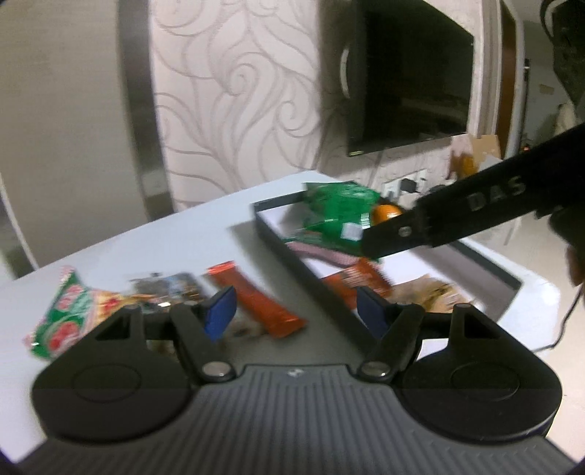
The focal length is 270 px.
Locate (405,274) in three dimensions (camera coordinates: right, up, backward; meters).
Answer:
(0.123, -0.054, -0.285)

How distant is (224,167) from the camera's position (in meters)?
0.578

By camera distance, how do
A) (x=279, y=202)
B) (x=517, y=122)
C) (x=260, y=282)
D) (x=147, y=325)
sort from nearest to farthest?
1. (x=147, y=325)
2. (x=260, y=282)
3. (x=279, y=202)
4. (x=517, y=122)

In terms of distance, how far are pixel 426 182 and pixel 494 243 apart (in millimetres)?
455

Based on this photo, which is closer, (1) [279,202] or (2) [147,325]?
(2) [147,325]

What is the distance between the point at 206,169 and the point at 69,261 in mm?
341

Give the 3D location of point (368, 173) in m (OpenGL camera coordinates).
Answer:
(0.244, 0.178, -0.885)

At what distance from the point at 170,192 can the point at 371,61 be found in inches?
22.35

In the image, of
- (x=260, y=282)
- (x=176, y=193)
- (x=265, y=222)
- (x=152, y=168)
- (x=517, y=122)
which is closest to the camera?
(x=260, y=282)

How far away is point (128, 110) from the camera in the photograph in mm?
357

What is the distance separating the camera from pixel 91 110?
318 millimetres

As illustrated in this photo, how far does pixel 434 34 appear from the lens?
68.2 centimetres

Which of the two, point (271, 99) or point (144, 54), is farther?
point (271, 99)

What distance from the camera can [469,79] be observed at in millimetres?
957

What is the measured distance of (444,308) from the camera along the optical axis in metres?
0.196

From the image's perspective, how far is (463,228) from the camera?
9.7 cm

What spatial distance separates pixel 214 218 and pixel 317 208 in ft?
0.565

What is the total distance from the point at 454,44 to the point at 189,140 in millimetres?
1060

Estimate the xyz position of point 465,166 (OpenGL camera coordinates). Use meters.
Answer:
(1.000, 0.349, -1.361)

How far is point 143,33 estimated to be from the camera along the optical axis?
304 mm

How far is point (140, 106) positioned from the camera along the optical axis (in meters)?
0.365

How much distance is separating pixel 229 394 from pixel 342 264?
0.250 metres
